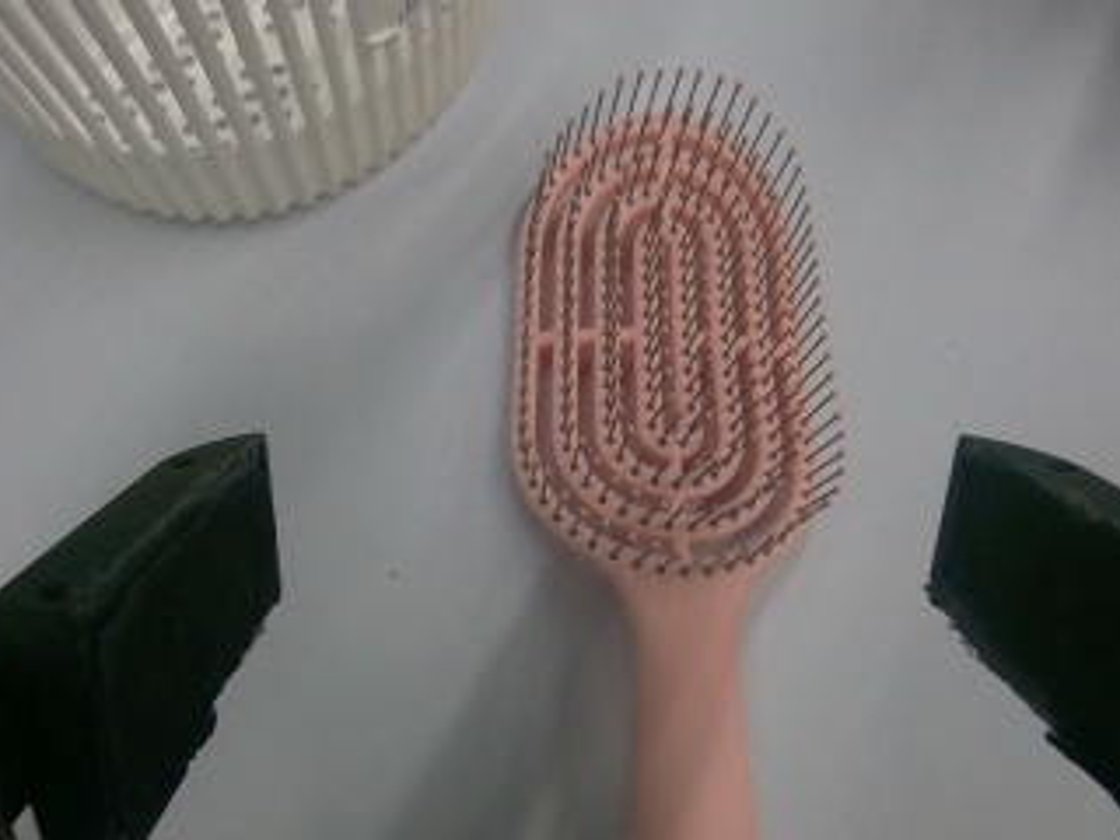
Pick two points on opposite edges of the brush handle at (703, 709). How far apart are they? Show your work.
True size ~ 1.9 cm
Opposite edges: (640, 711), (741, 709)
Size in pixels = sqrt((741 - 640)**2 + (711 - 709)**2) = 101 px
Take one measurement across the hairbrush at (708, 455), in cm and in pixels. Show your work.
True size ~ 8.3 cm
Opposite edges: (512, 455), (841, 455)
Size in pixels = 841 - 512 = 329 px
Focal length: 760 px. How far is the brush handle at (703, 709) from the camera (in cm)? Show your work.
Depth = focal length * true size / size in pixels = 760 * 1.9 / 101 = 14.3 cm
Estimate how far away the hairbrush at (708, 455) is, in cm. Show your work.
Depth = focal length * true size / size in pixels = 760 * 8.3 / 329 = 19.2 cm
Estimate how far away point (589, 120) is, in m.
0.226
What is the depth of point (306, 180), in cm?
19.2
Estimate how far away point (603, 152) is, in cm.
19.5
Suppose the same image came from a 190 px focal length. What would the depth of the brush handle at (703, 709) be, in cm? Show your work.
Depth = focal length * true size / size in pixels = 190 * 1.9 / 101 = 3.6 cm
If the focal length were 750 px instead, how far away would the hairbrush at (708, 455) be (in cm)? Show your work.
Depth = focal length * true size / size in pixels = 750 * 8.3 / 329 = 18.9 cm
